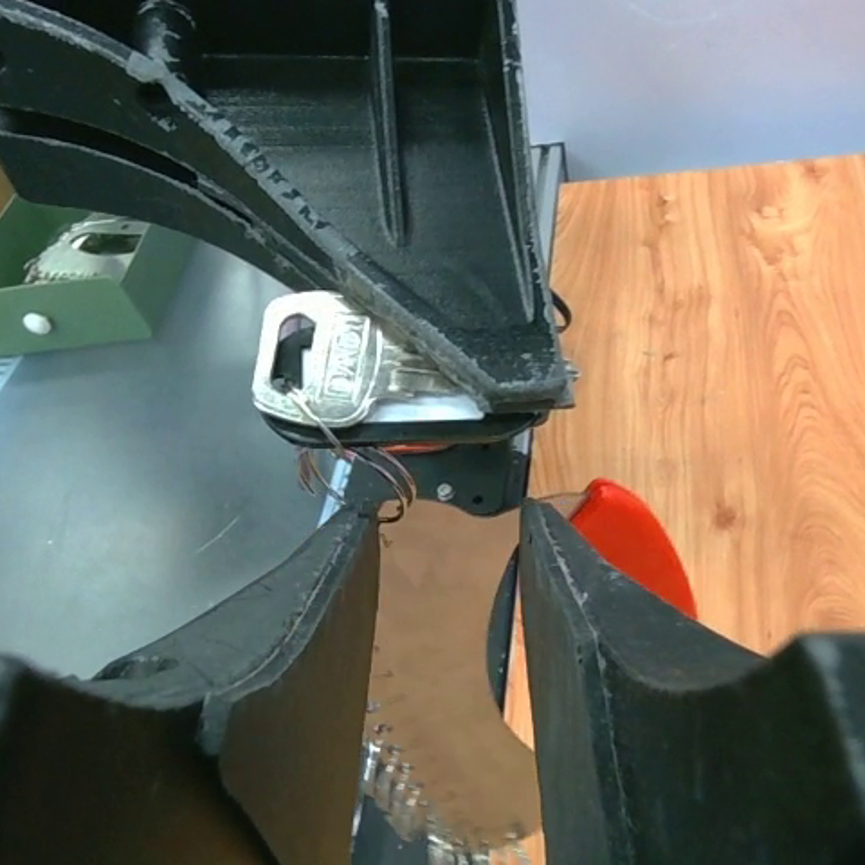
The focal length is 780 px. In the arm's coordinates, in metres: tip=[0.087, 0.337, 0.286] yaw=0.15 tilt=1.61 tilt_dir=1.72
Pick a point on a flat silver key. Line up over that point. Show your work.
Flat silver key: at (318, 370)
Spot straight below the gripper: (420, 521)
Offset right in the image ~ -0.009 m
Offset up in the image ~ 0.004 m
Image right, in the arm's axes = (cos(yaw), sin(yaw)) = (cos(0.15), sin(0.15)) = (0.989, 0.149)
Image up, in the arm's axes = (-sin(yaw), cos(yaw)) = (-0.149, 0.989)
Move = offset right * image right + offset up * image up = -0.009 * (0.989, 0.149) + 0.004 * (-0.149, 0.989) = (-0.009, 0.003) m
Target = tip + move = (0.087, 0.337) + (-0.009, 0.003) = (0.078, 0.340) m
Distance to move = sqrt((-0.009)**2 + 0.003**2) = 0.009 m
Lined up already (within 0.02 m)? 0.009 < 0.02, so yes
